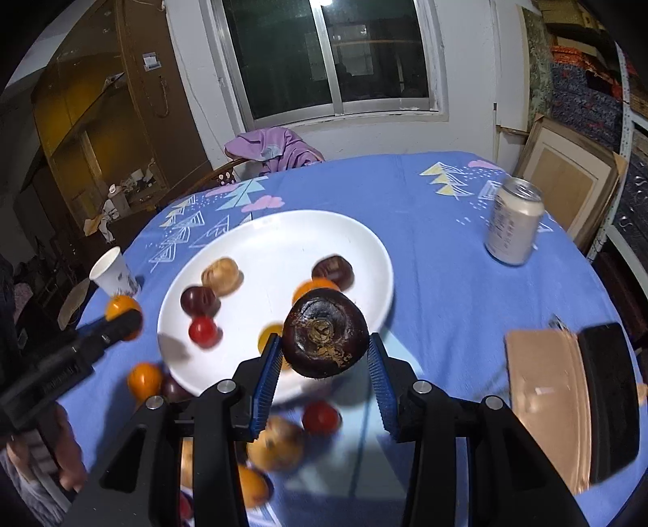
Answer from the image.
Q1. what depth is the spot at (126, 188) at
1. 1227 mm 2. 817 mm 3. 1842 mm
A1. 1

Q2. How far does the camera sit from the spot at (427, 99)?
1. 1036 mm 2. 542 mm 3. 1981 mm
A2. 1

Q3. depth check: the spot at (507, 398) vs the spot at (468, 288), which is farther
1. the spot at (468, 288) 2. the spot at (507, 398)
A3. 1

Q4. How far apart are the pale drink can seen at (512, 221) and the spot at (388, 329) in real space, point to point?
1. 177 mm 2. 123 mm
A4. 1

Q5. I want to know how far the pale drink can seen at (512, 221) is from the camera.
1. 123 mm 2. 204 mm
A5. 2

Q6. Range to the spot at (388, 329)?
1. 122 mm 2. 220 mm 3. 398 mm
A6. 2

